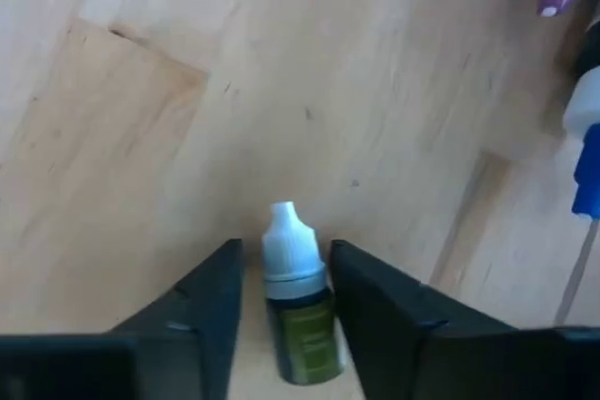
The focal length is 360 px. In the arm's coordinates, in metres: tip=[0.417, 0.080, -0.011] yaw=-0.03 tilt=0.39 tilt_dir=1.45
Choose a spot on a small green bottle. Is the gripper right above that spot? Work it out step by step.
Small green bottle: pixel (297, 295)
Going straight down, the gripper lands at: (294, 261)
Offset right in the picture ~ -0.002 m
Offset up in the picture ~ -0.005 m
Picture right, in the arm's axes = (cos(yaw), sin(yaw)) = (cos(-0.03), sin(-0.03)) = (1.000, -0.030)
Picture up, in the arm's axes = (-sin(yaw), cos(yaw)) = (0.030, 1.000)
Move = offset right * picture right + offset up * picture up = -0.002 * (1.000, -0.030) + (-0.005) * (0.030, 1.000) = (-0.002, -0.005) m
New position = tip + move = (0.417, 0.080) + (-0.002, -0.005) = (0.415, 0.075) m
Distance to move = sqrt((-0.002)**2 + (-0.005)**2) = 0.005 m
Lined up (within 0.02 m)? 0.005 < 0.02, so yes
